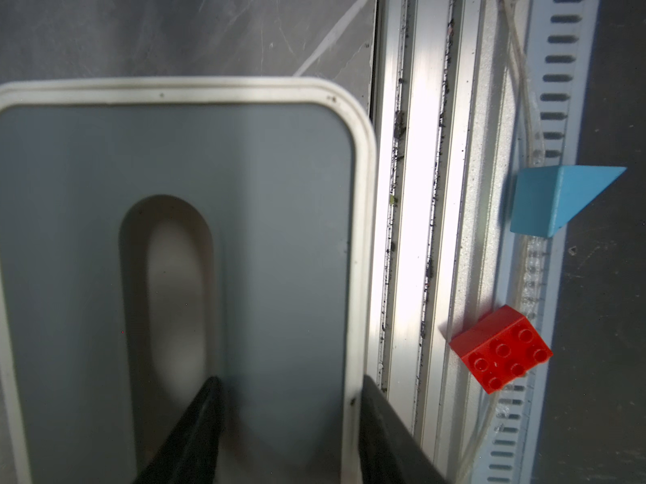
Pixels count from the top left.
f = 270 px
<question>What's the distance from my viewpoint to the spot at pixel x=391, y=110?</question>
<answer>About 7.5 inches.</answer>
<question>Between the spot at pixel x=61, y=311 and the spot at pixel x=419, y=377, what's the distance?</question>
<answer>About 8.9 inches.</answer>
<question>which one closer to camera, the spot at pixel x=419, y=377 or the spot at pixel x=340, y=227?</question>
<answer>The spot at pixel x=340, y=227.</answer>
<question>Range to the spot at pixel x=61, y=311?</question>
<answer>About 2.9 inches.</answer>
<question>The spot at pixel x=205, y=422 from the spot at pixel x=18, y=105, distance?</question>
<answer>About 3.8 inches.</answer>
<question>Range to the spot at pixel x=205, y=422?</question>
<answer>About 2.6 inches.</answer>
